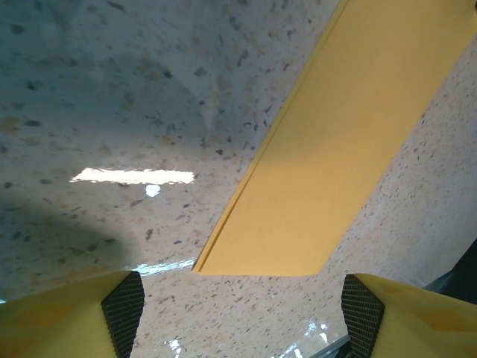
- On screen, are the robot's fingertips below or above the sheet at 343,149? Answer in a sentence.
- The robot's fingertips appear below the sheet at 343,149 in the picture.
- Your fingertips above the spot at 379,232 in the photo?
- No.
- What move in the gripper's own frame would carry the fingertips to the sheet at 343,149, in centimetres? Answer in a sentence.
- 5 cm to the right, 2 cm up and 6 cm forward to get there.
